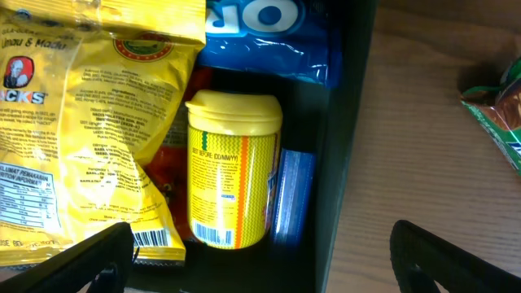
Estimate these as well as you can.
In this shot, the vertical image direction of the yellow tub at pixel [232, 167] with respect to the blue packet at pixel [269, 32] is down.
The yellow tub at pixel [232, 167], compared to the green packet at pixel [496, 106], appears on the left side in the image.
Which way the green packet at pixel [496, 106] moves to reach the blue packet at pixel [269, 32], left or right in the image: left.
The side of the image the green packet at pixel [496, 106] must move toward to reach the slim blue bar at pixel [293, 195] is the left.
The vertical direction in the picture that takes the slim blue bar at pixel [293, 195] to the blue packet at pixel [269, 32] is up.
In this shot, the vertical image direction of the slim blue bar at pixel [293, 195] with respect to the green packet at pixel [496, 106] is down.
